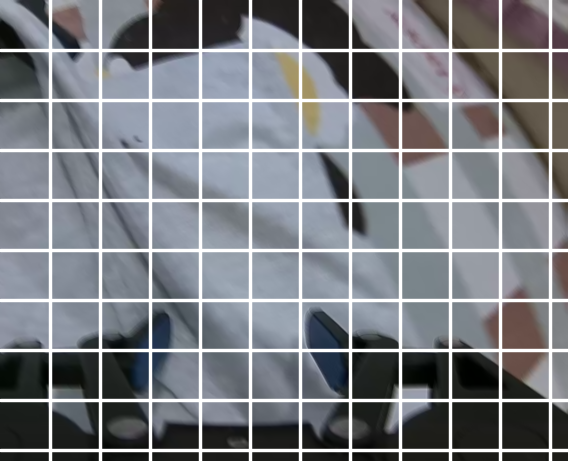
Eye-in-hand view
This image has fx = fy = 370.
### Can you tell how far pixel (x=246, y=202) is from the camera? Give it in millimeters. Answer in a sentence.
The distance between the lens and pixel (x=246, y=202) is 227 millimeters.

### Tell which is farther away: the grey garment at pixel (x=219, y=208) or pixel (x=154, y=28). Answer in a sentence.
Of the pair the grey garment at pixel (x=219, y=208) and pixel (x=154, y=28), the one farther out is pixel (x=154, y=28).

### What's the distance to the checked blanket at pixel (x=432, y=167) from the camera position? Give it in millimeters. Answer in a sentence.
The z-distance from the camera to the checked blanket at pixel (x=432, y=167) is 316 millimeters.

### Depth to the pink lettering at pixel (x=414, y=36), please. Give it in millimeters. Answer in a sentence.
The picture puts the pink lettering at pixel (x=414, y=36) at a depth of 416 millimeters.

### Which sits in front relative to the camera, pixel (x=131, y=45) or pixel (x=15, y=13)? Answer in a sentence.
Of pixel (x=131, y=45) and pixel (x=15, y=13), the one in front from the camera's view is pixel (x=15, y=13).

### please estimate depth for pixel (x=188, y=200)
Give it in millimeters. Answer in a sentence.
The distance between the lens and pixel (x=188, y=200) is 223 millimeters.

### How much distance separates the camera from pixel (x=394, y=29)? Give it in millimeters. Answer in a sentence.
From the viewpoint of this photo, pixel (x=394, y=29) is 410 millimeters away.

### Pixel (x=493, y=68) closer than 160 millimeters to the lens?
no

